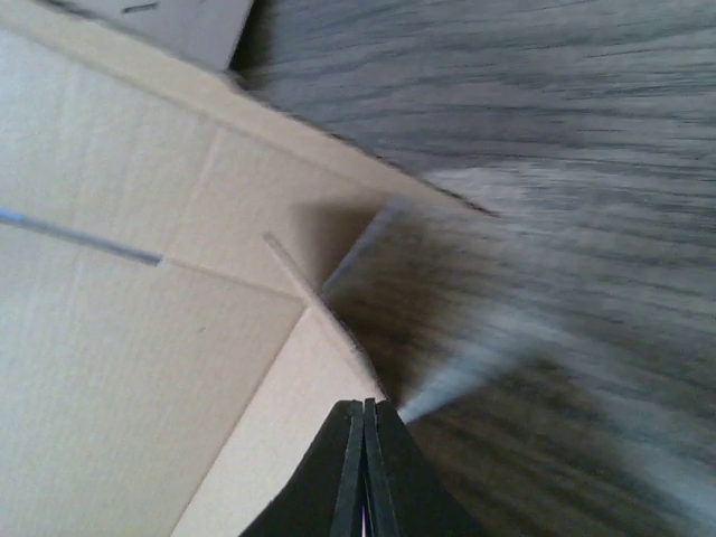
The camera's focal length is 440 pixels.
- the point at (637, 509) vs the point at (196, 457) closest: the point at (637, 509)
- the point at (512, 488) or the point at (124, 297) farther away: the point at (124, 297)
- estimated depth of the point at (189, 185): 13.5 centimeters
